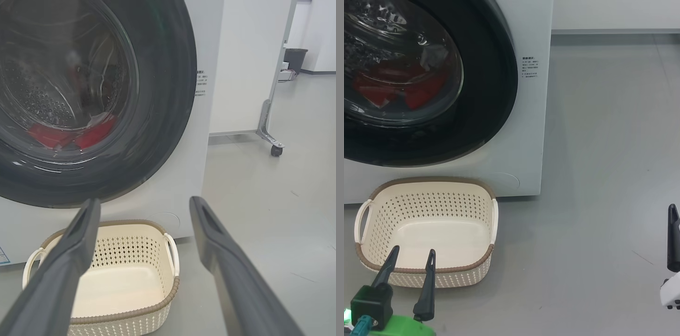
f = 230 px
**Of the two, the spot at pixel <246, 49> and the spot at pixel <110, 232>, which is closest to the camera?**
the spot at pixel <110, 232>

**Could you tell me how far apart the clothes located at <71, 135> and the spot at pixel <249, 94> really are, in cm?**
99.2 centimetres

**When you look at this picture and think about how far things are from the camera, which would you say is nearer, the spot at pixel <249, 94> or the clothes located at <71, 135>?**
the clothes located at <71, 135>

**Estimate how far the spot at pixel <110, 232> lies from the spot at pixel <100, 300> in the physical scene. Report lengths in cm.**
16.2 centimetres

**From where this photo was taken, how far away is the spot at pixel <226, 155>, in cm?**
122.0 centimetres

